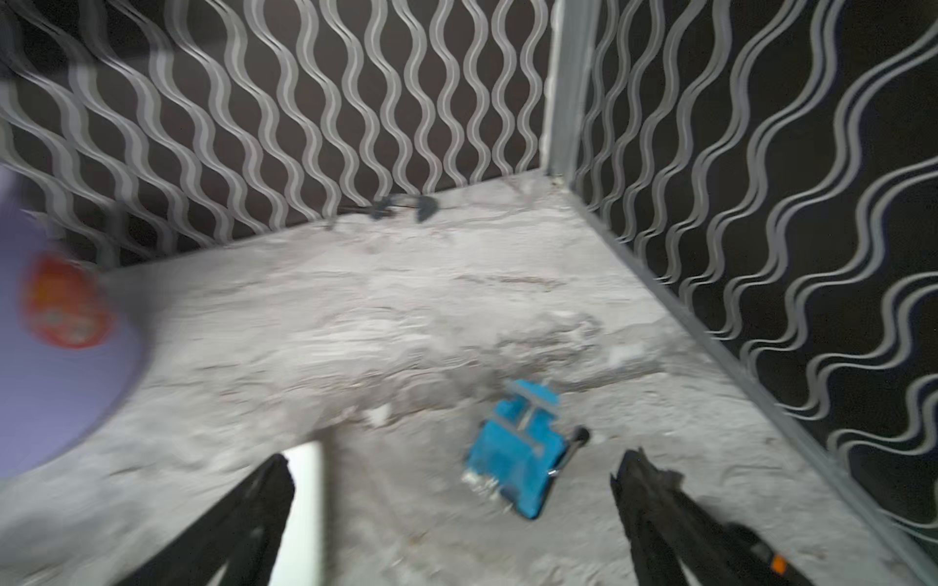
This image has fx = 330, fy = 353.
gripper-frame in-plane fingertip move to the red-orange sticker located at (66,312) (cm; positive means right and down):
[-32.5, 5.2]
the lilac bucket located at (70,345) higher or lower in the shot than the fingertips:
higher
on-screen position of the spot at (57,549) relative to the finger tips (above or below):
below
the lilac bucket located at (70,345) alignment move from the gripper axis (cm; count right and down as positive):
[-32.3, 7.6]
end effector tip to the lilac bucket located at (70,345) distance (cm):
36.8
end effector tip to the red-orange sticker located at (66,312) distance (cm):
37.0
